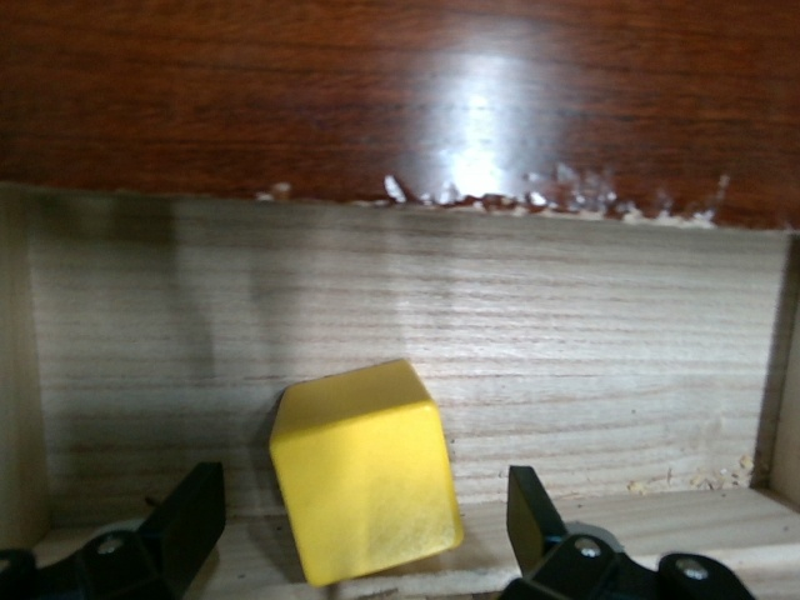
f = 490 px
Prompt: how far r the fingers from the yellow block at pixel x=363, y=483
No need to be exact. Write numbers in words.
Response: twenty-three millimetres

